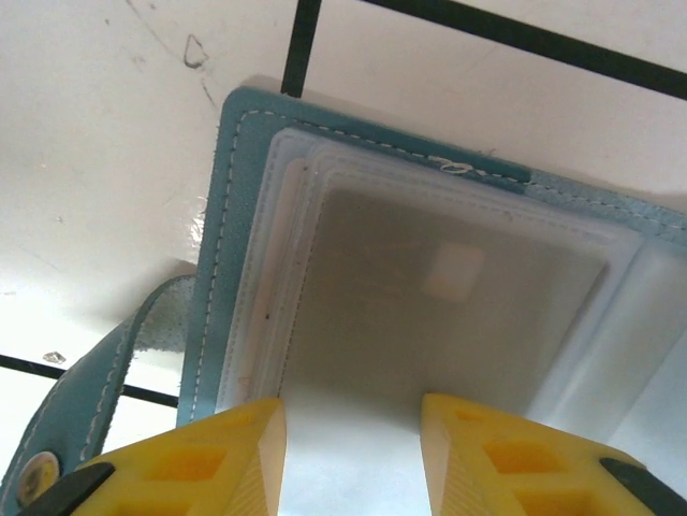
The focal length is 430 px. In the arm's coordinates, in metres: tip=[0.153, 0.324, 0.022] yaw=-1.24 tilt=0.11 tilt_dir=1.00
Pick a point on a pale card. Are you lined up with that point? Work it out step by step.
Pale card: at (457, 271)
Going straight down, the gripper lands at: (353, 403)
Gap right in the picture: about 0.021 m
Gap up in the picture: about 0.033 m
Picture right, in the arm's axes = (cos(yaw), sin(yaw)) = (cos(-1.24), sin(-1.24)) = (0.325, -0.946)
Picture up, in the arm's axes = (-sin(yaw), cos(yaw)) = (0.946, 0.325)
Move = gap right * picture right + gap up * picture up = 0.021 * (0.325, -0.946) + 0.033 * (0.946, 0.325) = (0.038, -0.009) m
New position = tip + move = (0.153, 0.324) + (0.038, -0.009) = (0.191, 0.315) m
Distance to move = sqrt(0.038^2 + (-0.009)^2) = 0.039 m
Lined up (within 0.02 m)? 0.039 >= 0.02, so no
